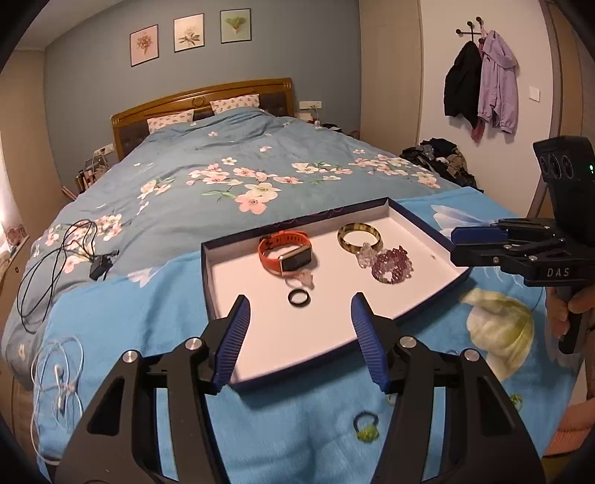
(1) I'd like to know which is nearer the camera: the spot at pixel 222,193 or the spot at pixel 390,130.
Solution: spot at pixel 222,193
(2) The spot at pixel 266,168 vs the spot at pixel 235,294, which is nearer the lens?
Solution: spot at pixel 235,294
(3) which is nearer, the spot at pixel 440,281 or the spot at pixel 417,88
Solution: spot at pixel 440,281
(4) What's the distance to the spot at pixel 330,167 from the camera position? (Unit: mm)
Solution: 852
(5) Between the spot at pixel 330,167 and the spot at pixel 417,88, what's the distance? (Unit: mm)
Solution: 1543
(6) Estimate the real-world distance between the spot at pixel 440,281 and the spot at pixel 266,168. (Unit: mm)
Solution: 733
